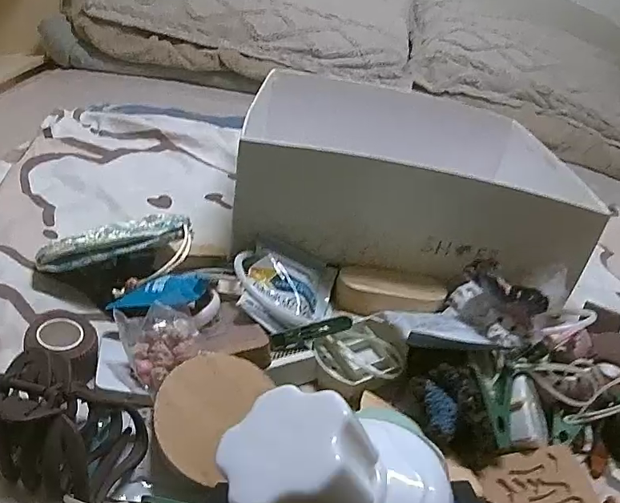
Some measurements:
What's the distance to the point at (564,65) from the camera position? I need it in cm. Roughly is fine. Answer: It's about 110 centimeters away.
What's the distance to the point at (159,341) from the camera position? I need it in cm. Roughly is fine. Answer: It's about 27 centimeters away.
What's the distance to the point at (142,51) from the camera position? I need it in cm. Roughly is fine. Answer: It's about 88 centimeters away.
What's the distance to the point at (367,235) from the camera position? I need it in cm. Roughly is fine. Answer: It's about 37 centimeters away.
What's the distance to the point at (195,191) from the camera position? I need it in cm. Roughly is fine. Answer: It's about 46 centimeters away.
